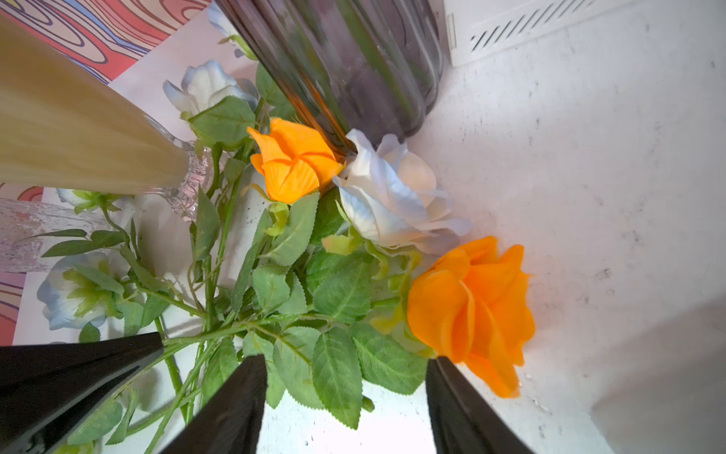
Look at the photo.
Measuring how far the green flower stem seen at (142,289) is from the orange tulip seen at (296,163), with the tape's end hooked on the green flower stem seen at (142,289), which way does the tape run across the photo: left or right?
right

If the green flower stem seen at (142,289) were pushed straight away from the orange tulip seen at (296,163), which way would it move from the camera's view, left or right?
left

